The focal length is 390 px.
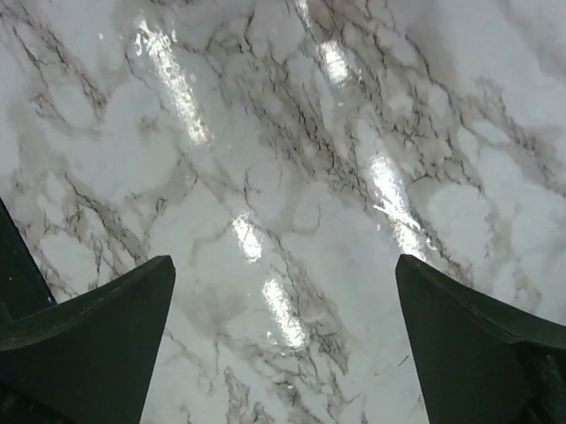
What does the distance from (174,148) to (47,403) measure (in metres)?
0.242

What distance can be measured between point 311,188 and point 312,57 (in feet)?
0.309

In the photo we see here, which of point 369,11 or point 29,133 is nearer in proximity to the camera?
point 369,11

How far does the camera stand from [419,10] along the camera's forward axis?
262 mm

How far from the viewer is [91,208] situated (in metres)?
0.318

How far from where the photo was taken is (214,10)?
0.278 m

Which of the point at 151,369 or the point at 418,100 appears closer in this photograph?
the point at 151,369

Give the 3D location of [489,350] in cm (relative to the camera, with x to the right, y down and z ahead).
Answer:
(4.2, 2.8, 7.7)

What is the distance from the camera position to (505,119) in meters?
0.270

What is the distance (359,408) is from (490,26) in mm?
311

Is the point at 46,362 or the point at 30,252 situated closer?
the point at 46,362

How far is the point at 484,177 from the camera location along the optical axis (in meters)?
0.279

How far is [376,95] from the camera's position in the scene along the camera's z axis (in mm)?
276

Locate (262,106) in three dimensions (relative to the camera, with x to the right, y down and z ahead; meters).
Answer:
(-0.015, -0.077, 0.287)

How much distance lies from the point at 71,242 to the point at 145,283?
0.239m

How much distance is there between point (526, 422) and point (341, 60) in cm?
25.4

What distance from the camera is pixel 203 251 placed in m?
0.314

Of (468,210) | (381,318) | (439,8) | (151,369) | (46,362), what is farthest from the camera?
(381,318)

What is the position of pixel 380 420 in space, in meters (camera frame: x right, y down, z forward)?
(0.082, 0.177, 0.326)

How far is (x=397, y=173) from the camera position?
0.285m

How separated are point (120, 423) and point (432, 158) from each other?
0.823 feet

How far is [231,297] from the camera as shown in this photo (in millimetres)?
319

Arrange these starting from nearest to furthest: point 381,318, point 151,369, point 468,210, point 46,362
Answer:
1. point 46,362
2. point 151,369
3. point 468,210
4. point 381,318
